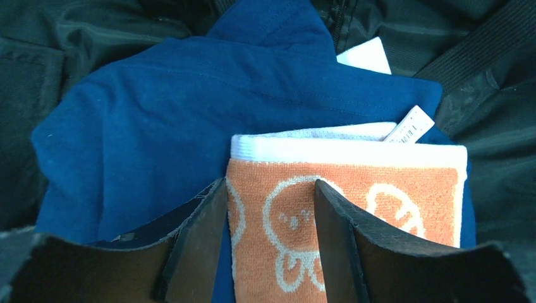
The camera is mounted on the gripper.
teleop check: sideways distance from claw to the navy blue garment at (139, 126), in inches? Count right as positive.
-2.6
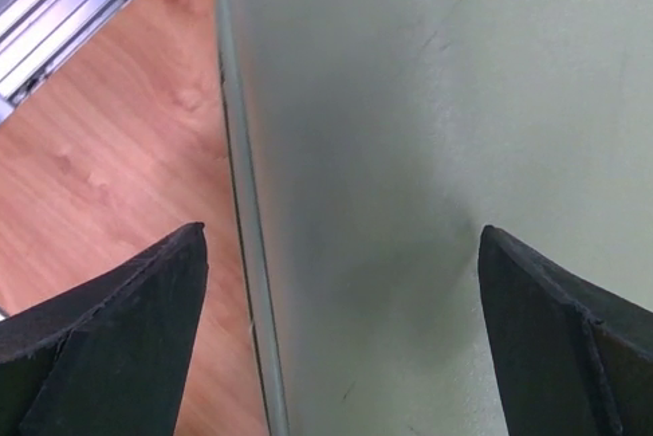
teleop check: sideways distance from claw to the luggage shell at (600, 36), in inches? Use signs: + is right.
3.3
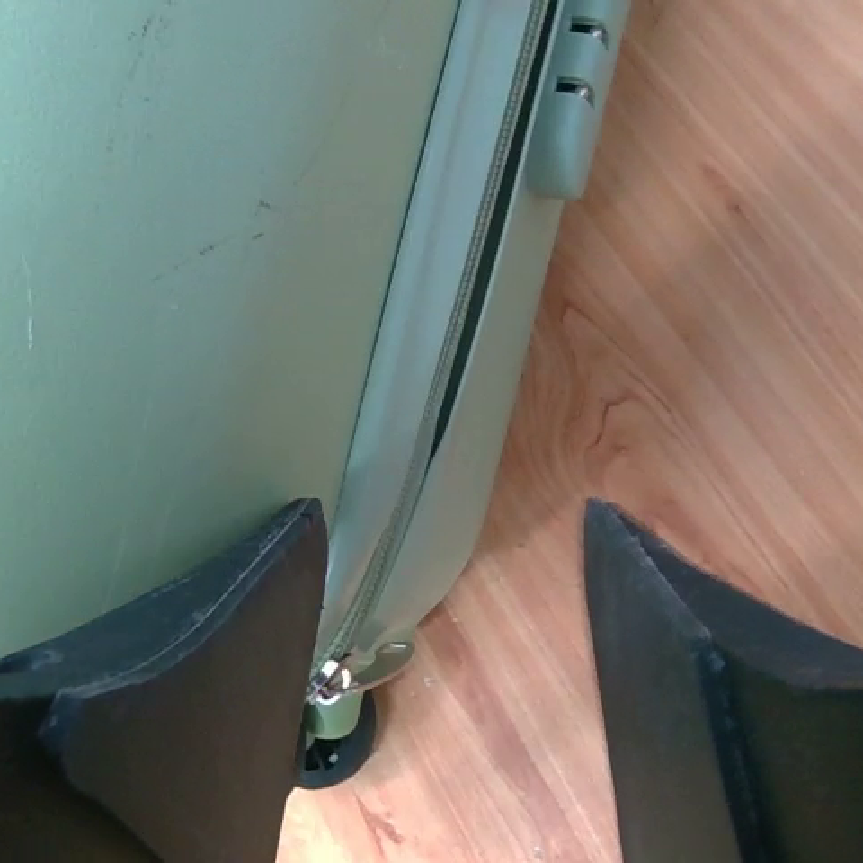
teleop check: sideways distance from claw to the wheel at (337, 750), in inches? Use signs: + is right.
-1.5
